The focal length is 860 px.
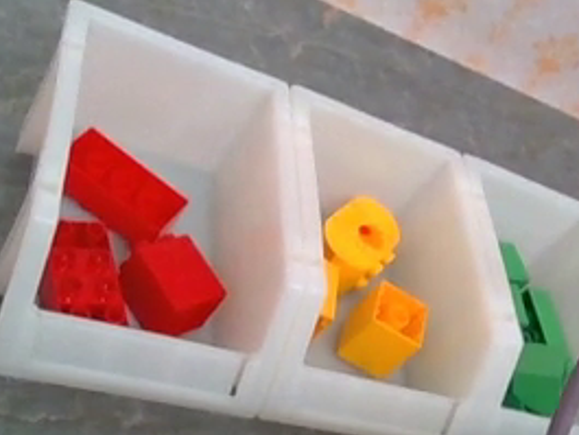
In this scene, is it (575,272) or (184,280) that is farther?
(575,272)

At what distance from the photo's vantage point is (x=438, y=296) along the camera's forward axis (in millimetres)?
489

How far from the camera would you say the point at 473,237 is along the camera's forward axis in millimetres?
483

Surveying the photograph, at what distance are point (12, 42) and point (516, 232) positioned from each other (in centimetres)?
33.3

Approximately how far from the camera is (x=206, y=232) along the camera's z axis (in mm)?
490

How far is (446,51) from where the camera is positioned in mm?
795

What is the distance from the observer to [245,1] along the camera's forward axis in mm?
666

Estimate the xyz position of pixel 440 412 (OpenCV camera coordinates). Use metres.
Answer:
(0.078, 0.101, 0.437)

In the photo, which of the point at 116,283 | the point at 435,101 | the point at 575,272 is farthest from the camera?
the point at 435,101

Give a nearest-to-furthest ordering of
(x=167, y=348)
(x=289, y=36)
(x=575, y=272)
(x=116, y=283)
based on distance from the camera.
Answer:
(x=167, y=348), (x=116, y=283), (x=575, y=272), (x=289, y=36)

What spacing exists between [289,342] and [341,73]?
0.326m

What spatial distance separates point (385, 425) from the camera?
42.4 cm

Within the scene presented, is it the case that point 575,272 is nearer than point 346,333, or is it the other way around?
point 346,333

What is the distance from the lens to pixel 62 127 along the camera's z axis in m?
0.385

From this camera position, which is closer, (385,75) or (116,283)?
(116,283)

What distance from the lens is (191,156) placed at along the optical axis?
50.1 cm

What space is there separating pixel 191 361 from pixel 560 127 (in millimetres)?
550

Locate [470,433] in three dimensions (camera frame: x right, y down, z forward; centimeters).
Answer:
(9.6, 11.5, 44.4)

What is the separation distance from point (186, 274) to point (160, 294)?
0.017 meters

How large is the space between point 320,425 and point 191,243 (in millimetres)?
110

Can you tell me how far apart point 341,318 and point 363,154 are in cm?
9.7

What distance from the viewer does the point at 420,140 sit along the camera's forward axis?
1.686 ft

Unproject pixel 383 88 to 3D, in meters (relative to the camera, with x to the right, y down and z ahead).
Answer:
(0.077, -0.103, 0.691)
